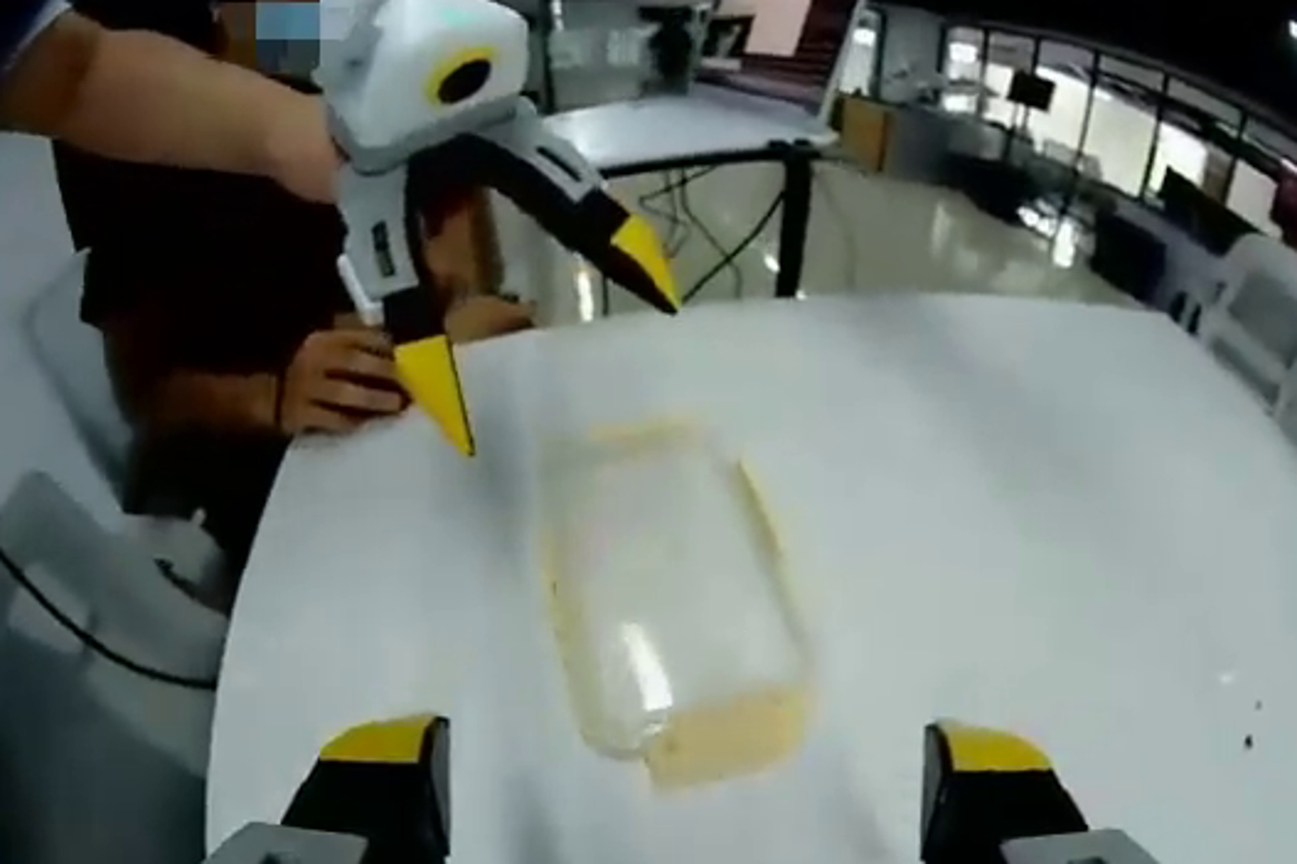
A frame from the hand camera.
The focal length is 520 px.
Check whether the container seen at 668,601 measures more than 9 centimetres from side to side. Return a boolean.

True

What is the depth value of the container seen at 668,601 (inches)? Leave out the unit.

9.5

